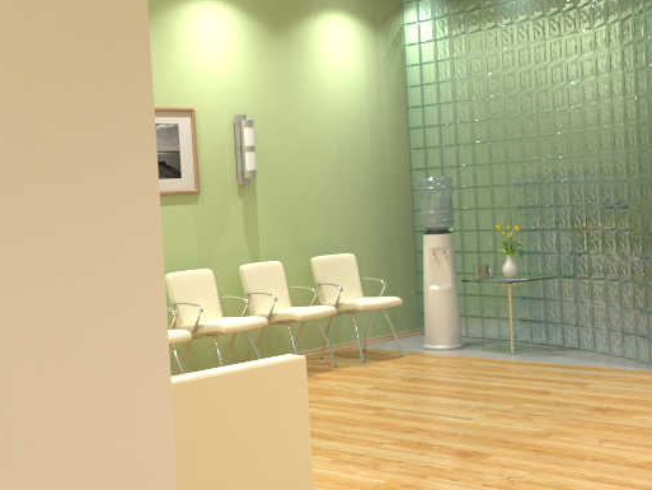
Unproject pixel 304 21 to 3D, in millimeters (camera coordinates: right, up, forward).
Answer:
(-194, 1983, 9975)

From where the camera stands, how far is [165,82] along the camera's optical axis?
887 cm

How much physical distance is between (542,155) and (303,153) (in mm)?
2062

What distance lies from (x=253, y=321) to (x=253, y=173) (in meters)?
1.41

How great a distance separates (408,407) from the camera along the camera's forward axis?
7.38 m

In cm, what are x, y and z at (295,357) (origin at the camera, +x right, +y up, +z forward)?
(-13, -47, 478)

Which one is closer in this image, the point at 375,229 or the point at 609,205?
the point at 609,205

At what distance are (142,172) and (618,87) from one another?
5.89 meters

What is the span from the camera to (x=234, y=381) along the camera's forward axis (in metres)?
4.52

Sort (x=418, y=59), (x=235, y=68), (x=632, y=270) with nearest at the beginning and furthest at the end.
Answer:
(x=632, y=270)
(x=235, y=68)
(x=418, y=59)

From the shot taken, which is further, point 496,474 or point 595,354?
point 595,354

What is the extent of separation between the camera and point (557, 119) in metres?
9.53

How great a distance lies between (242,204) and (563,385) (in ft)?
10.1

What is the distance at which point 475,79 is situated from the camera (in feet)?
33.8

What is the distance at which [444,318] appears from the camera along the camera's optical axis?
9.90m

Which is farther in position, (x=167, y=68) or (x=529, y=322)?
(x=529, y=322)

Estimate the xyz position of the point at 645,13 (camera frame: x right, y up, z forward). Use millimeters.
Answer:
(2303, 1673, 8241)

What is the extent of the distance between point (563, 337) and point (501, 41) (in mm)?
2652

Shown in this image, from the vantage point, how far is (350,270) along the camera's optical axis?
1000 centimetres

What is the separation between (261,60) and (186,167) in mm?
1259

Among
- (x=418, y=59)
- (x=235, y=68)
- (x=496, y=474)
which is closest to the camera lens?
(x=496, y=474)

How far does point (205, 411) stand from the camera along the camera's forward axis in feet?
14.5

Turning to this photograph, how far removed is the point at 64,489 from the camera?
11.3 ft
